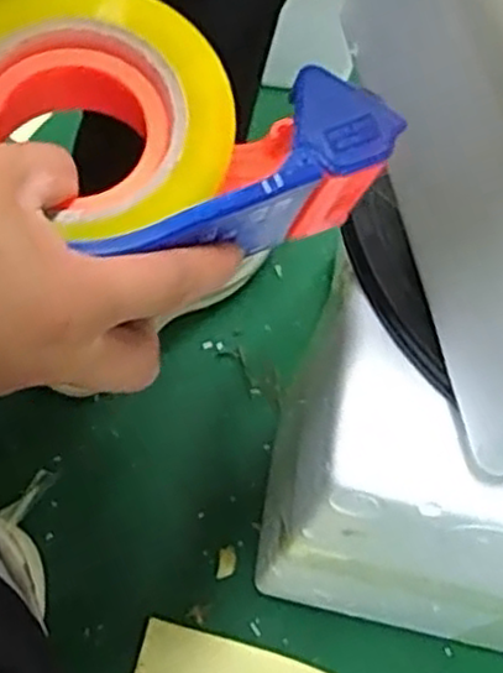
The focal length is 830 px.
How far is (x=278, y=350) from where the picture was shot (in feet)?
2.566

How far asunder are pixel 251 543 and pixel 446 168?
36.6 centimetres

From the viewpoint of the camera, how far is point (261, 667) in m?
0.640

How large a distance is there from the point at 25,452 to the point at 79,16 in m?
0.450

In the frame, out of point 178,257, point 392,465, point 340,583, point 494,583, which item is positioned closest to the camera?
point 178,257

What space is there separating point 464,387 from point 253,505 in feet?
0.999

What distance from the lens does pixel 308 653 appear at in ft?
2.123

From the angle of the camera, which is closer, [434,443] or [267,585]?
[434,443]

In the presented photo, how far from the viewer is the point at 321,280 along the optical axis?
82.9 centimetres

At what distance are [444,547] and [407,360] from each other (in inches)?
4.33

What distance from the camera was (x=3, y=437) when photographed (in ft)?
2.229

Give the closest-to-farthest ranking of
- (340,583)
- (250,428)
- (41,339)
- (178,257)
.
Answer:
(41,339), (178,257), (340,583), (250,428)

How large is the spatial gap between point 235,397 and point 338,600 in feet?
0.667

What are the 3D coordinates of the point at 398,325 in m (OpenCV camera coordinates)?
(0.082, -0.006, 0.484)

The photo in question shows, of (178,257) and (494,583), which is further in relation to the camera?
(494,583)

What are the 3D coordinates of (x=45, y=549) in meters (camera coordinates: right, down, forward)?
(-0.167, 0.173, 0.657)

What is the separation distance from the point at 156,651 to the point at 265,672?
0.275 feet

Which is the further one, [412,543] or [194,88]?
[412,543]

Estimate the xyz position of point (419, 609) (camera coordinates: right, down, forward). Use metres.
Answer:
(0.116, 0.191, 0.604)

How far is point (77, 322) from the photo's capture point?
249 millimetres

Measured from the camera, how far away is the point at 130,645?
2.086ft

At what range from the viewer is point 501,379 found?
414 millimetres

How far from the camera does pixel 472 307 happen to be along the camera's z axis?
1.438ft
